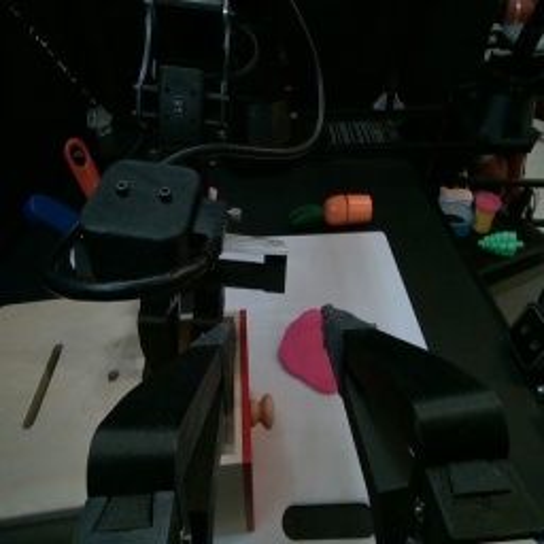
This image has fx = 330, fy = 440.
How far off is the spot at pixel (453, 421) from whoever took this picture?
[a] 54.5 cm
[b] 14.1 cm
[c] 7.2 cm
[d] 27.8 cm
c
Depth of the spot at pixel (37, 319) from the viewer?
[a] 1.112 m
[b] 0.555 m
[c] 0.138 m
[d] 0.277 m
d
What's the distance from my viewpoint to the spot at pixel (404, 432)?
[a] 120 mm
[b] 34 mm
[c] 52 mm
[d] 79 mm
d
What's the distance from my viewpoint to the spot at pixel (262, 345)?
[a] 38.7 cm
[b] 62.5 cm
a
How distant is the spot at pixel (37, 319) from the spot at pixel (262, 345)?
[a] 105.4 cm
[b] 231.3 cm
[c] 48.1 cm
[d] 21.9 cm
d
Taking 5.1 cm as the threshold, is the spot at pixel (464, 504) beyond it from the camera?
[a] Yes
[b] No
a
